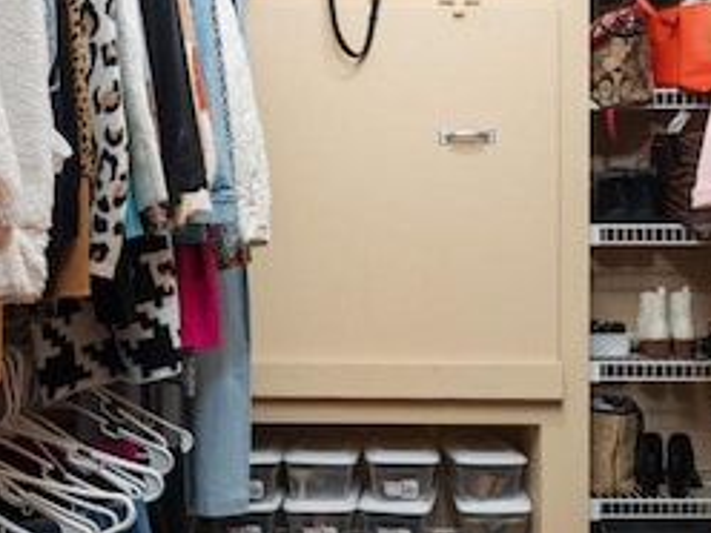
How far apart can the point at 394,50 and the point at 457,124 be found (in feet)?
0.76

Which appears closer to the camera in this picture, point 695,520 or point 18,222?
point 18,222

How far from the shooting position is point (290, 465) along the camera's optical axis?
223 centimetres

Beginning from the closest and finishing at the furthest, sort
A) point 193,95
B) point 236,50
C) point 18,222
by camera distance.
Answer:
point 18,222 < point 193,95 < point 236,50

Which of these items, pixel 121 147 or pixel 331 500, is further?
pixel 331 500

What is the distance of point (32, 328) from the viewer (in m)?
1.28

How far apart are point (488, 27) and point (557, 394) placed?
0.88 metres

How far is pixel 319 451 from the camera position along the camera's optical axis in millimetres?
2255

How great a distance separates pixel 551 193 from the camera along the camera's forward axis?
210cm

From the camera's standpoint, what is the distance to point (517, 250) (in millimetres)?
2107

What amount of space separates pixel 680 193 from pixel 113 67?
1.67 meters

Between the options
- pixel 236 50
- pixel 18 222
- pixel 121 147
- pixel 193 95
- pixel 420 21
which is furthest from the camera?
pixel 420 21

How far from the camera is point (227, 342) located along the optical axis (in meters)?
1.94

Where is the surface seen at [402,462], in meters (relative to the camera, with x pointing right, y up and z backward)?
(0.12, -0.49, -2.19)

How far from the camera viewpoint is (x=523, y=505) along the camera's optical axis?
85.5 inches

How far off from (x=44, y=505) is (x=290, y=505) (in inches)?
42.0

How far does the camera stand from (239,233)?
1.44m

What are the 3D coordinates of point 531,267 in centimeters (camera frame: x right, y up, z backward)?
(42, 0, -211)

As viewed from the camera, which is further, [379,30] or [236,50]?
[379,30]

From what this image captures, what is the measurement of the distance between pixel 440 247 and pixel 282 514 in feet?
2.59

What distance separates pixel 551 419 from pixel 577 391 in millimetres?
92

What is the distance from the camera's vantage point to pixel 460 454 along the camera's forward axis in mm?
2228

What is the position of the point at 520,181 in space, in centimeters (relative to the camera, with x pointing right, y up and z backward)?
(39, 20, -210)
